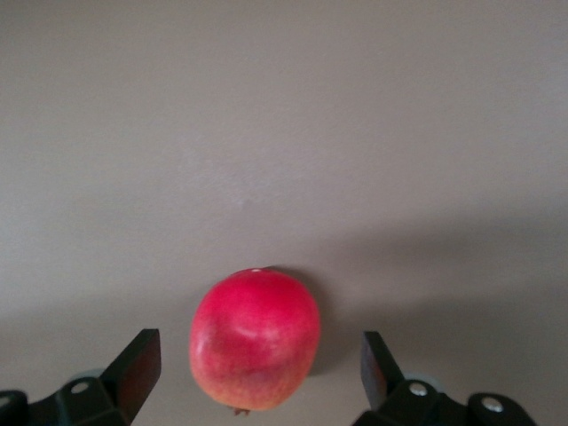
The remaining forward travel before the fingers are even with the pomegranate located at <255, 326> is 0.008 m.
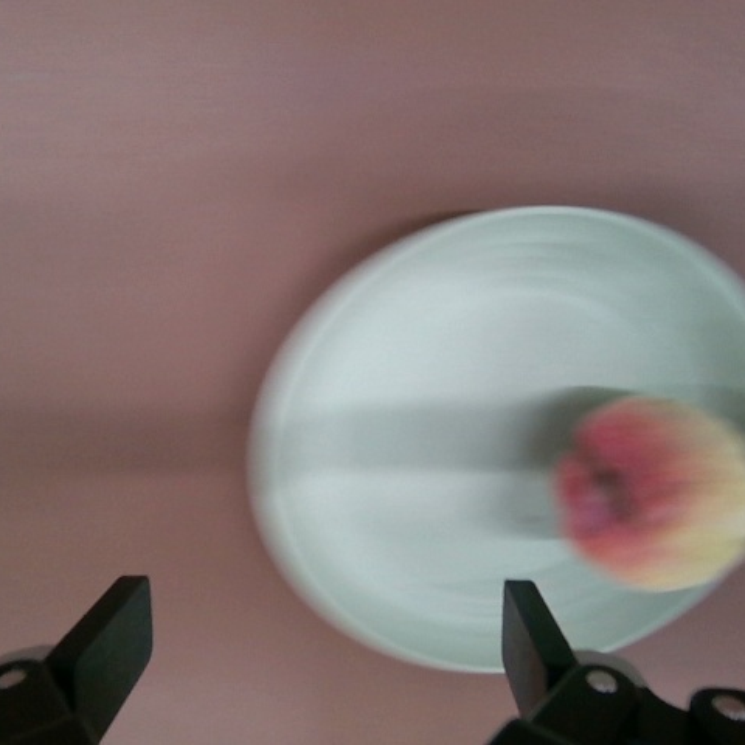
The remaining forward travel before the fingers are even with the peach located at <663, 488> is 0.058 m.
